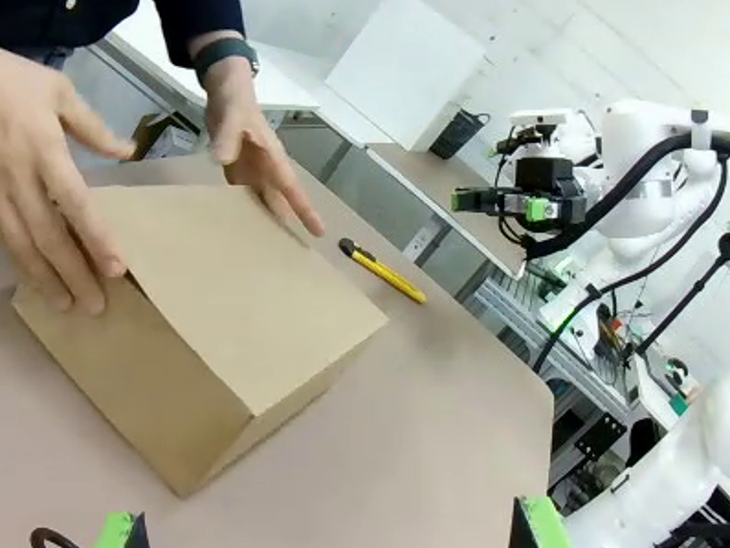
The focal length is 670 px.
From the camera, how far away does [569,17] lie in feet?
9.666

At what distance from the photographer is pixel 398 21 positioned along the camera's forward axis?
2.064 metres

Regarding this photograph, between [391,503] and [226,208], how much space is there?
279 mm

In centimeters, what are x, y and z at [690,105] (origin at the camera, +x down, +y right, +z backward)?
(-81.6, 157.6, -287.9)

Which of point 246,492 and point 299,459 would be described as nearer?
point 246,492

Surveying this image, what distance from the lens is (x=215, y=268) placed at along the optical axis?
17.57 inches

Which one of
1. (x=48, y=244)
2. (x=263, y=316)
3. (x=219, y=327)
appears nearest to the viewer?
(x=48, y=244)

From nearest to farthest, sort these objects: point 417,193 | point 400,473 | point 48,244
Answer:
point 48,244 → point 400,473 → point 417,193

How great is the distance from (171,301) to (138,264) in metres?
0.032

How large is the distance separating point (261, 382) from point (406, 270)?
0.611 metres

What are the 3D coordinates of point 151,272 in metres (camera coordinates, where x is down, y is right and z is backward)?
(-0.002, -0.129, -0.388)

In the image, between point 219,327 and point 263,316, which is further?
point 263,316

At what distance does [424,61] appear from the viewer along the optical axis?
2073mm

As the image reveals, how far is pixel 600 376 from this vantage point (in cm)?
183.0

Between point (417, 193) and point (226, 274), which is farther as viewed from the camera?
point (417, 193)

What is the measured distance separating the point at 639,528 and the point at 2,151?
2.715 feet

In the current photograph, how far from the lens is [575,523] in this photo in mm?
840

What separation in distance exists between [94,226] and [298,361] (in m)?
0.156

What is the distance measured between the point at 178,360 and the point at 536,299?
1.783m

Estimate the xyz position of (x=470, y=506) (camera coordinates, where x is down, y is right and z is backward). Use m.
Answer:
(0.215, 0.102, -0.592)

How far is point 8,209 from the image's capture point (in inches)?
13.56

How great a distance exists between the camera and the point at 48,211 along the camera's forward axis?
0.348 meters

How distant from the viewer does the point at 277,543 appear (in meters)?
0.407
